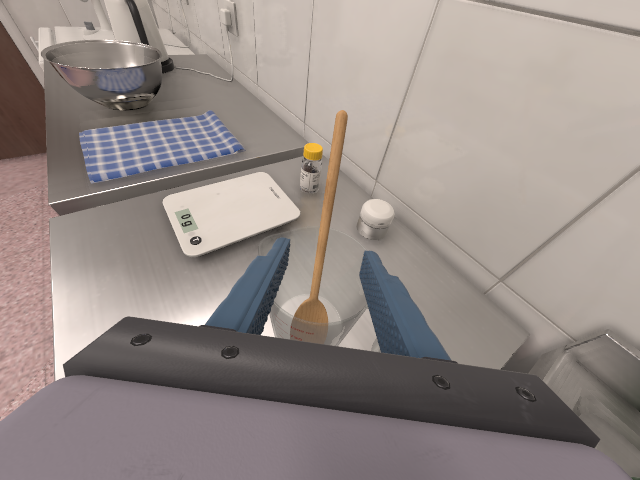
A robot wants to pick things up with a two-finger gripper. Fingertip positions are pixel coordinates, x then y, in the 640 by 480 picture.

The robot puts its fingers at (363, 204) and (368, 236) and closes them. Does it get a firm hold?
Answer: Yes

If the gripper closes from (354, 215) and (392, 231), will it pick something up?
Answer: Yes

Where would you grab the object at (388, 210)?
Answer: [[354, 212], [395, 227]]

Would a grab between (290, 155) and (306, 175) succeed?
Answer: No

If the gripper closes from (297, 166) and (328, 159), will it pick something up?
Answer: Yes

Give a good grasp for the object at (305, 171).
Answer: [[297, 160], [326, 163]]

